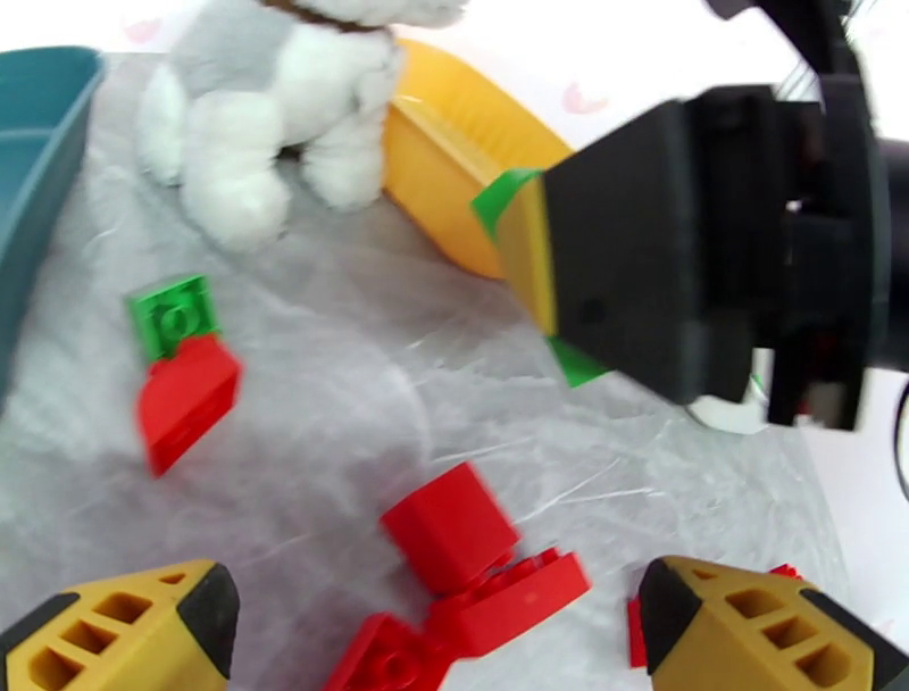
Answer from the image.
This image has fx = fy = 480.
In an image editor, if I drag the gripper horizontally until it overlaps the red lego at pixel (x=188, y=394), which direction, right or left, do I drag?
Left

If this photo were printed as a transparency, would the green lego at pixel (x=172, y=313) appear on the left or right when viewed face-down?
Right

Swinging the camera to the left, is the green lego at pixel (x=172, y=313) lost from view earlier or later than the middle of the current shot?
Later

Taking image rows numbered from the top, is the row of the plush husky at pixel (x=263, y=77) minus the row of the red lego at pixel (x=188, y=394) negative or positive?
Negative

